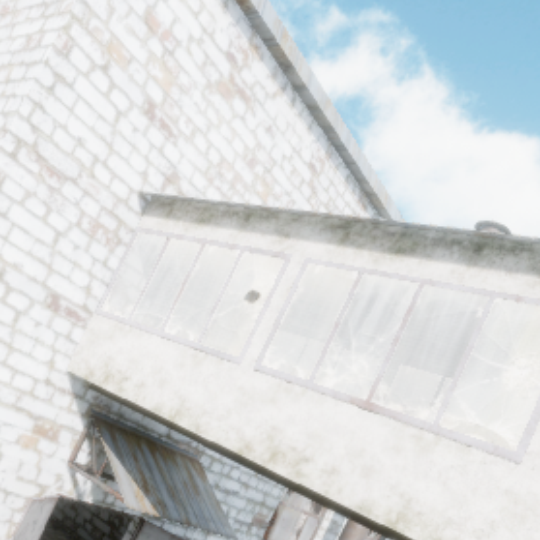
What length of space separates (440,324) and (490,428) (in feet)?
58.5

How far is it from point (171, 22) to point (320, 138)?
445 centimetres

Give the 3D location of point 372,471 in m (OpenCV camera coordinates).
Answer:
(1.00, 2.03, 6.28)

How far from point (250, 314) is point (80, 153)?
5.02m

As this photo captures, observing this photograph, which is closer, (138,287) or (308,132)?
(138,287)

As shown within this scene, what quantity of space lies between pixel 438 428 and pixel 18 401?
5770mm

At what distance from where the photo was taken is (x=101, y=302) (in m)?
9.44

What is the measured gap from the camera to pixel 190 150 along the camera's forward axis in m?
10.5

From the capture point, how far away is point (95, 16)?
8.70m

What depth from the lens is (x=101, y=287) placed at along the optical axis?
31.0 feet

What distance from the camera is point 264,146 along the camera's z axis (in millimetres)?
12008

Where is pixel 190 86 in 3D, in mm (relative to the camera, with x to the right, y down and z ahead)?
(-1334, -2858, 10302)

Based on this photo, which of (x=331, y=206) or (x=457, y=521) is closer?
(x=457, y=521)

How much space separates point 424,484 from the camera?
19.7 feet

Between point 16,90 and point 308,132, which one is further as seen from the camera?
point 308,132

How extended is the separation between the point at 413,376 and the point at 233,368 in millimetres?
10745

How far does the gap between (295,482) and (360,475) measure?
3.80 feet

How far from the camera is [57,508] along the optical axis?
16.5m

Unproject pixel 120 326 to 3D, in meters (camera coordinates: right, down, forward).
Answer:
(-2.23, 0.84, 8.99)

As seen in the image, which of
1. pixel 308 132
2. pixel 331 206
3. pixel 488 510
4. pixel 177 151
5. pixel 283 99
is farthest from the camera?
pixel 331 206

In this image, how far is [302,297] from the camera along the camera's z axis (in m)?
11.9

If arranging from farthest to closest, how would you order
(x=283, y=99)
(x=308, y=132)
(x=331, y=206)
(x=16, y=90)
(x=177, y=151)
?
1. (x=331, y=206)
2. (x=308, y=132)
3. (x=283, y=99)
4. (x=177, y=151)
5. (x=16, y=90)

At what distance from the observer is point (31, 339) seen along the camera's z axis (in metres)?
8.56
